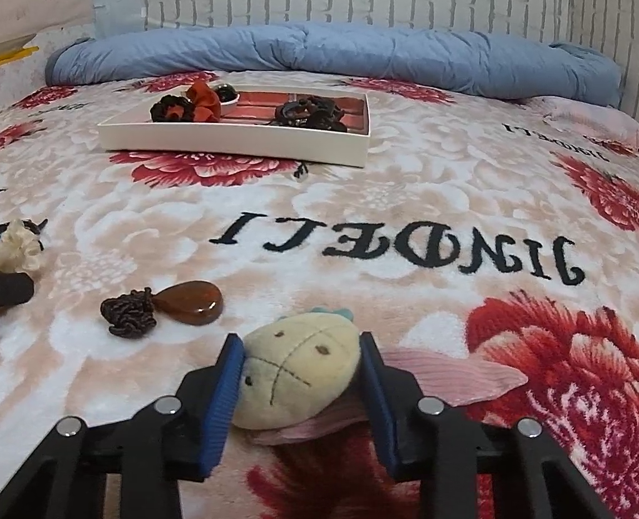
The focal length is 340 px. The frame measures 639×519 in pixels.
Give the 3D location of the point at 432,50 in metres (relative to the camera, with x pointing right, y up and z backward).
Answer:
(0.318, 0.567, -0.776)

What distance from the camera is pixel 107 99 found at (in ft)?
2.073

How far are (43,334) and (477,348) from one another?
0.222 meters

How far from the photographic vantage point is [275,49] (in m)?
0.818

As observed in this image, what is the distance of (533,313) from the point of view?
0.569 ft

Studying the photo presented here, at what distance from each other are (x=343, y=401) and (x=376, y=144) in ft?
1.146

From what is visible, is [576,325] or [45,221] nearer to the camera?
[576,325]

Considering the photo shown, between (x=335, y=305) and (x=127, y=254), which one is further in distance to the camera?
(x=127, y=254)

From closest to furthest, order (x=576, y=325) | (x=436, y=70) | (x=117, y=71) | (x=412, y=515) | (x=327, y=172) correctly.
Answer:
(x=412, y=515) < (x=576, y=325) < (x=327, y=172) < (x=436, y=70) < (x=117, y=71)

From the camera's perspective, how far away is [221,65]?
0.847m

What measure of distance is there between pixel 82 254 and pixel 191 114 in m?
0.264

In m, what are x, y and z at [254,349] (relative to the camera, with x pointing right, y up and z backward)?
(-0.021, -0.030, -0.109)

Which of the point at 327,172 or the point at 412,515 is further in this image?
the point at 327,172

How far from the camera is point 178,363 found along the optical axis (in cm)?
13.9

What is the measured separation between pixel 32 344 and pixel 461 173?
38.8cm

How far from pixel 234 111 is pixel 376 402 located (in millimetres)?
504

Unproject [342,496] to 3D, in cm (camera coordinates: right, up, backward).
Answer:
(0.9, -8.1, -9.7)

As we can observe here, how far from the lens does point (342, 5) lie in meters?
1.049

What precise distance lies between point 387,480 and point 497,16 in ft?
4.948

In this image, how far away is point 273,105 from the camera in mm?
517

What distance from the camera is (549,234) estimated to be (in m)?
0.251

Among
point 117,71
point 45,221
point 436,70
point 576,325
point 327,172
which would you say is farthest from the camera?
point 117,71

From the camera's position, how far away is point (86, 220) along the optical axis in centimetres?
23.4
